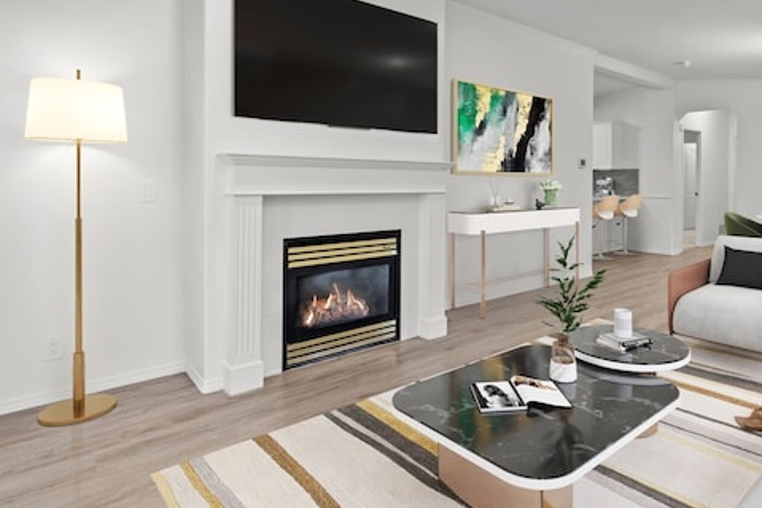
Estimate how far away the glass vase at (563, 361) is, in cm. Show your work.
Edge pixels: (563, 332), (563, 383)
Real size: about 21.9 cm
Apparent size = 383 - 332 = 51 px
Focal length: about 530 px
Distance = focal length * real size / apparent size = 530 * 21.9 / 51 = 227.6 cm
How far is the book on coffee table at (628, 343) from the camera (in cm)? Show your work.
Edge pixels: (596, 340), (651, 344)
Real size: about 27.6 cm
Apparent size = sqrt((651 - 596)^2 + (344 - 340)^2) = 55 px
Distance = focal length * real size / apparent size = 530 * 27.6 / 55 = 266.0 cm
